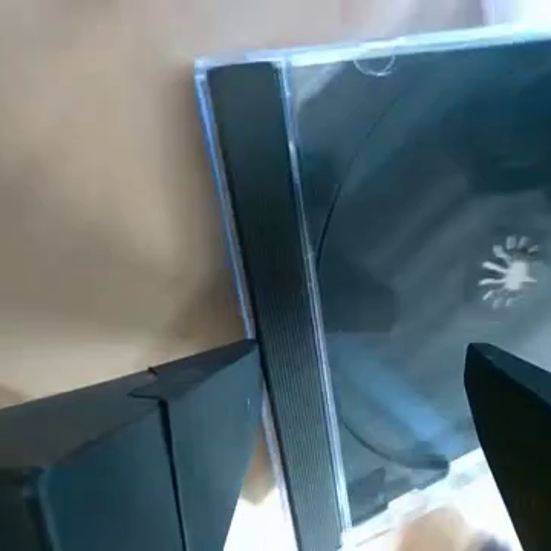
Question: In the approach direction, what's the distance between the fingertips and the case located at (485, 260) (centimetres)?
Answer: 4.7 centimetres.

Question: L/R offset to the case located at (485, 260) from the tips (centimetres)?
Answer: Right 4.0 centimetres.

